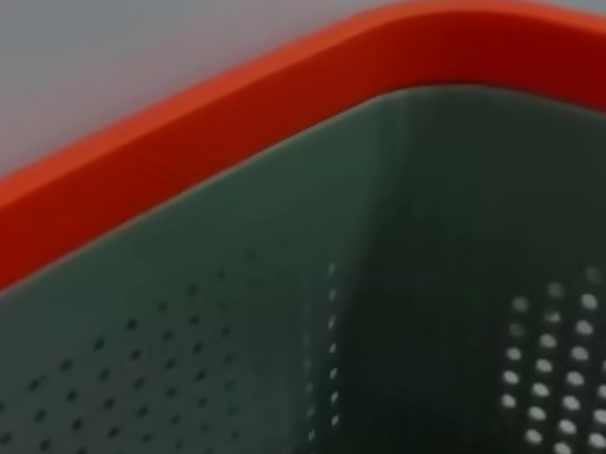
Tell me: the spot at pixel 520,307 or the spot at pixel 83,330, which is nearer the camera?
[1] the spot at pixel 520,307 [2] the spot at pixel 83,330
2
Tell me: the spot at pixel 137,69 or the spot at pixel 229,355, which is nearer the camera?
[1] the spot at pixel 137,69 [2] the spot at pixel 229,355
1
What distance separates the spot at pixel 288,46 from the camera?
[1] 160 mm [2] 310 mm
2
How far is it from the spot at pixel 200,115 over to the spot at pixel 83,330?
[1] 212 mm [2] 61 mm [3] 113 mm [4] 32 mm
2
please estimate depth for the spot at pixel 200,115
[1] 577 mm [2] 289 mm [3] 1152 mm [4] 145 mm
2
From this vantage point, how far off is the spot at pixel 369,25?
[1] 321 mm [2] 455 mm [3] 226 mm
1
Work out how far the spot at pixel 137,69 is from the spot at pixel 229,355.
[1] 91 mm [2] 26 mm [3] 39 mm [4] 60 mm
1
